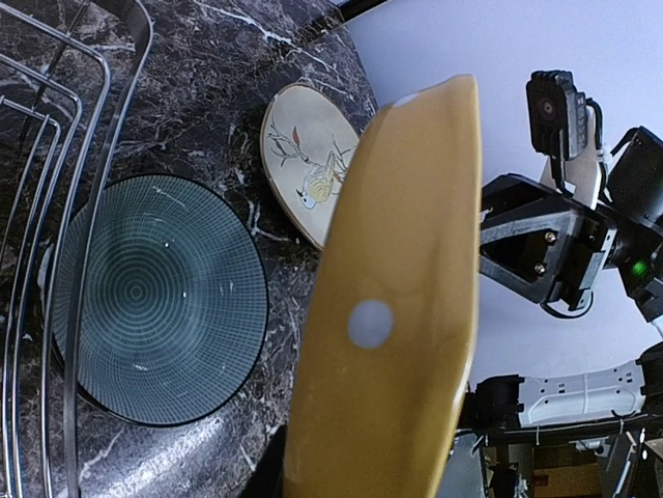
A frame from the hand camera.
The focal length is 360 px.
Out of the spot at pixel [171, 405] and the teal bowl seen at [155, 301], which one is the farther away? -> the teal bowl seen at [155, 301]
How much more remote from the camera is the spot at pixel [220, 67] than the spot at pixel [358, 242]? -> 23.7 centimeters
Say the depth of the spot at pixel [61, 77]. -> 17.3 centimeters
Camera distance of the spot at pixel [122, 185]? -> 13.2 centimeters
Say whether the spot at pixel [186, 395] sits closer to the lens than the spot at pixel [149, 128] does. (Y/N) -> Y
